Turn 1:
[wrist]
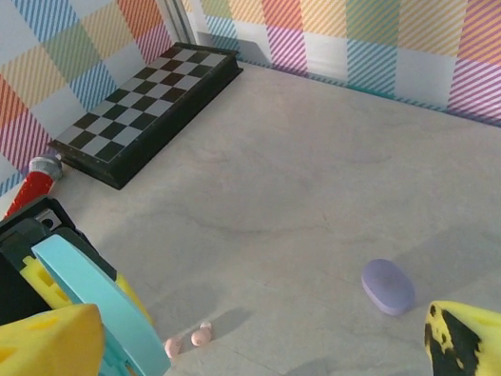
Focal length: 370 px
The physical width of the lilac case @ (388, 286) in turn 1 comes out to 6cm.
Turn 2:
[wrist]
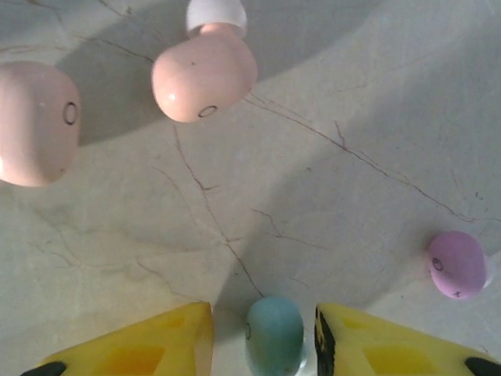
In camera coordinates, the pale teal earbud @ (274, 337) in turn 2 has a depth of 9cm.
